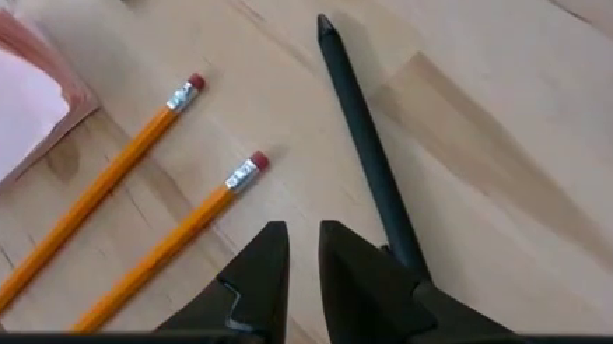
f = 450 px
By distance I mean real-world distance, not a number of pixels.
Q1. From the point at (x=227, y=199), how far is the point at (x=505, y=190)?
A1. Around 105mm

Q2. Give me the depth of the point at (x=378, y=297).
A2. Around 69mm

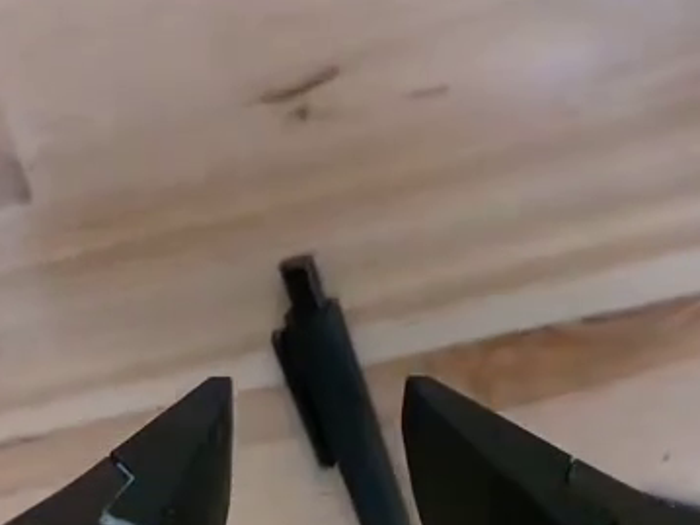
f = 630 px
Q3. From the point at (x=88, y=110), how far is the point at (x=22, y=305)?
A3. Around 37mm

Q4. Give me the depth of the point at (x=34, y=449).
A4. Around 114mm

